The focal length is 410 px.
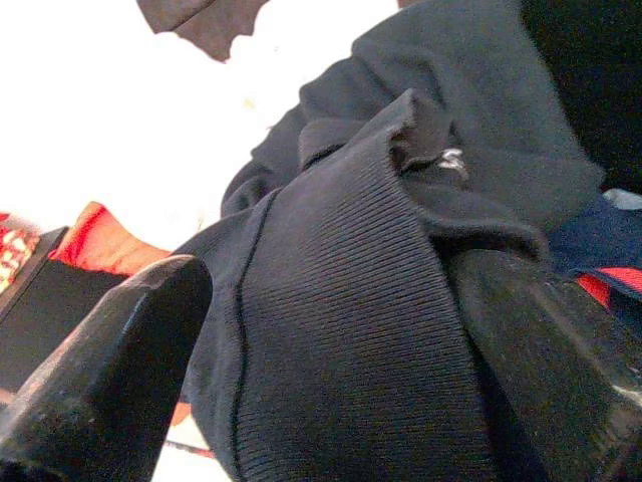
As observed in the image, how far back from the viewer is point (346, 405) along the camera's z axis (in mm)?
98

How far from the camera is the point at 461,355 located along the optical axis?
0.09 meters

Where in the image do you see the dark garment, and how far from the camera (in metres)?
(341,330), 0.095 metres

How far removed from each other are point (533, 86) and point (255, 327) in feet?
0.41

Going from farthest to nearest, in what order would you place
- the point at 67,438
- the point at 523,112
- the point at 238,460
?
the point at 523,112, the point at 238,460, the point at 67,438

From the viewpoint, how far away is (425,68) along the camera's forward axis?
166mm

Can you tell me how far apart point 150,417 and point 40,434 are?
20 mm

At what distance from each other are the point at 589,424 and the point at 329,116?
0.489 ft

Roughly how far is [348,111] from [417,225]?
0.10 meters

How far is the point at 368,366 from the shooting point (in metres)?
0.10

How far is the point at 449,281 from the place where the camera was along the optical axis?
3.80 inches

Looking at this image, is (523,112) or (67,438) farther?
(523,112)

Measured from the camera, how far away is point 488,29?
160 millimetres

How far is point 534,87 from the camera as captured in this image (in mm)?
142

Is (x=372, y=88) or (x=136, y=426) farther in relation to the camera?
(x=372, y=88)

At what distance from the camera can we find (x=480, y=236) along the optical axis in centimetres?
9.6

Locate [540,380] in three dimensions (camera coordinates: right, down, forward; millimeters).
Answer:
(37, 24, 68)

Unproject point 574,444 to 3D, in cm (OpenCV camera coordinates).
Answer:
(3.8, 3.1, 6.1)
